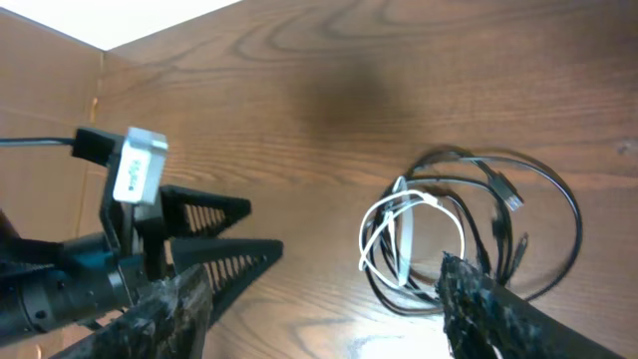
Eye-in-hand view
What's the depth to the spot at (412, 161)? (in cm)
41.4 centimetres
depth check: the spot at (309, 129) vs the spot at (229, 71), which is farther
the spot at (229, 71)
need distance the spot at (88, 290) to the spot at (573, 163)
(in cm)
43.6 centimetres
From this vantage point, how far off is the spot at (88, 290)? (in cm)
20.3 centimetres
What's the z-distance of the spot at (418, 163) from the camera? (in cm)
41.0 centimetres
